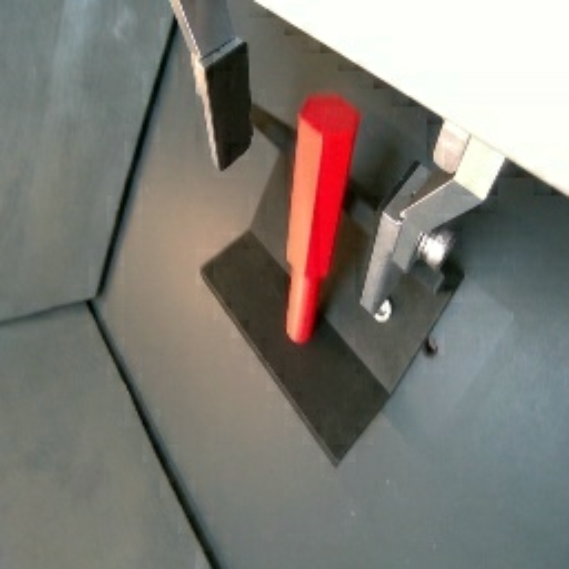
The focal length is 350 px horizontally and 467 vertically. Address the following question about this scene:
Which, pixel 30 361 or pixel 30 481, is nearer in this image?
pixel 30 481

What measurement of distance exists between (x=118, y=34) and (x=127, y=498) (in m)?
0.287

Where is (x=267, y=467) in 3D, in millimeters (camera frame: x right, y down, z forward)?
(-7, 94, 236)

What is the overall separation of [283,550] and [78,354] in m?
0.248

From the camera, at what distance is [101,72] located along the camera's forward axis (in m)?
0.290

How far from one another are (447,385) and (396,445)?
0.122 feet

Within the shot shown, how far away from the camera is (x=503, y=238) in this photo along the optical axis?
155mm

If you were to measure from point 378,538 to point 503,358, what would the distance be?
9.9cm

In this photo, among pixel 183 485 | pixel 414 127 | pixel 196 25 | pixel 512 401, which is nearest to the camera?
pixel 196 25

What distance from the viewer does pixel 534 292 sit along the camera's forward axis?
149 millimetres

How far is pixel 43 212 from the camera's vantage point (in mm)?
326

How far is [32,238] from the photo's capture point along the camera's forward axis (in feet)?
1.098

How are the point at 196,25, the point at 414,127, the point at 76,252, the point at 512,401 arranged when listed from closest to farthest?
1. the point at 196,25
2. the point at 512,401
3. the point at 414,127
4. the point at 76,252

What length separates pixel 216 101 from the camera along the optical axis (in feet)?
0.474

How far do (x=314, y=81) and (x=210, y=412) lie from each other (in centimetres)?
19.3

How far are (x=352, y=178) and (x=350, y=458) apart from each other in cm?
12.1

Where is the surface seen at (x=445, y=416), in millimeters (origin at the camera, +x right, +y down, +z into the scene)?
(83, 49, 170)

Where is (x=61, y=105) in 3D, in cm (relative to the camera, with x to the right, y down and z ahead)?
(-18.8, -11.6, 29.7)

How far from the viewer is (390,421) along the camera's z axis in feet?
0.611

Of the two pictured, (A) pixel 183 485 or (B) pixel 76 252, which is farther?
(B) pixel 76 252

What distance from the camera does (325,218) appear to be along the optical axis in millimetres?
138

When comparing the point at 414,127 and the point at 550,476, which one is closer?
the point at 550,476

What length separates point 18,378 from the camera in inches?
13.24
